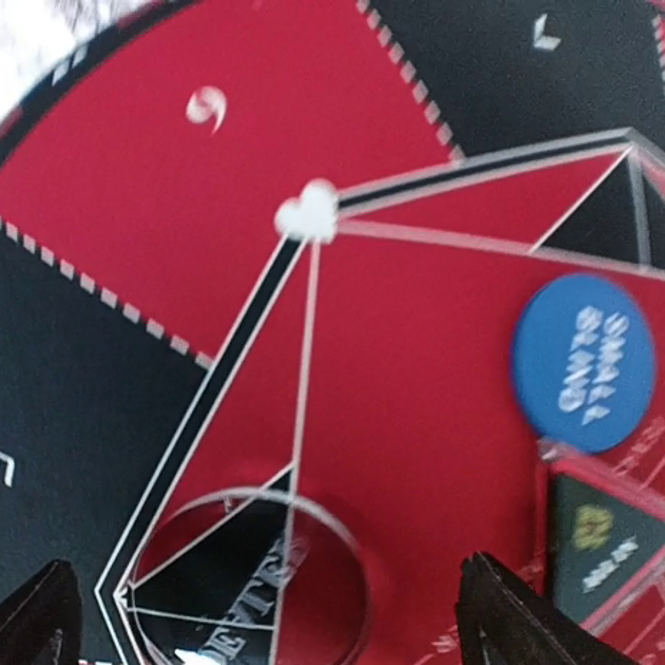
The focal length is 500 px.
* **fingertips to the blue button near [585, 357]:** 4 in
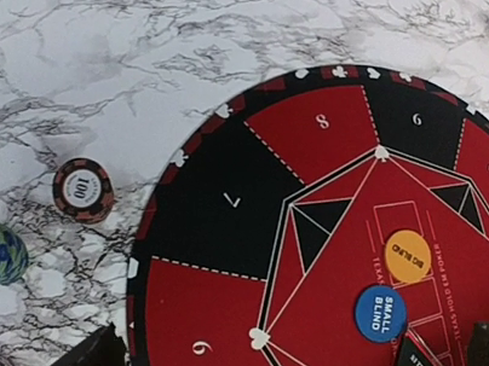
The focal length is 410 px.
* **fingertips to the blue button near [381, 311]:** 10 in
